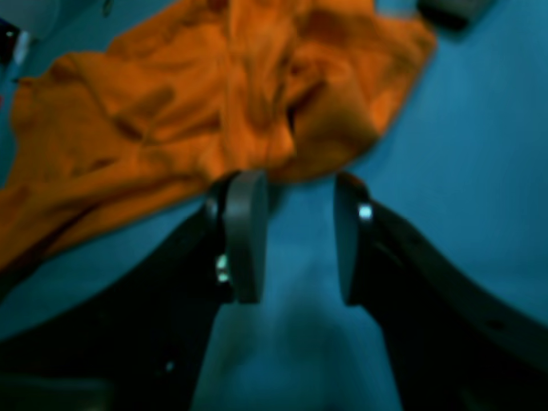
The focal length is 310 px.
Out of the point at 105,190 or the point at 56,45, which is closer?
the point at 105,190

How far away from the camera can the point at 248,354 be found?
20.8cm

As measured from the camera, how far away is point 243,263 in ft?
0.295

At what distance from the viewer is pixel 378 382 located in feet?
0.532

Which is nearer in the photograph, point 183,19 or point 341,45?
point 341,45

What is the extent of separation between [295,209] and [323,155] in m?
0.043

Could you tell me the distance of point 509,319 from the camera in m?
0.051

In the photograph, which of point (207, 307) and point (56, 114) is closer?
point (207, 307)

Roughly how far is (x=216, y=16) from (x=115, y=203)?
201mm

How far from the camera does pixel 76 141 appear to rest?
38.3cm

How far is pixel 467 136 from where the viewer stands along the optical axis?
159 millimetres

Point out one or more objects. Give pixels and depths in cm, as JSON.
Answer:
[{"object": "crumpled t-shirt", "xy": [188, 115], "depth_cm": 25.6}]

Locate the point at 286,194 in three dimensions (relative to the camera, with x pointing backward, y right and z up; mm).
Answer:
(-216, 9, 7)

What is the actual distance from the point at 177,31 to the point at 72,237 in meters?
0.239

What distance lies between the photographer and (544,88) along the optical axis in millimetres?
144

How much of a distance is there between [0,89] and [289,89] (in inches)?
27.41

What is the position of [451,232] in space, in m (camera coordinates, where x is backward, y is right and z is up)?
(-0.155, 0.092, -0.014)

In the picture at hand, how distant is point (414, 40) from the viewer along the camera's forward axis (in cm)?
17.0
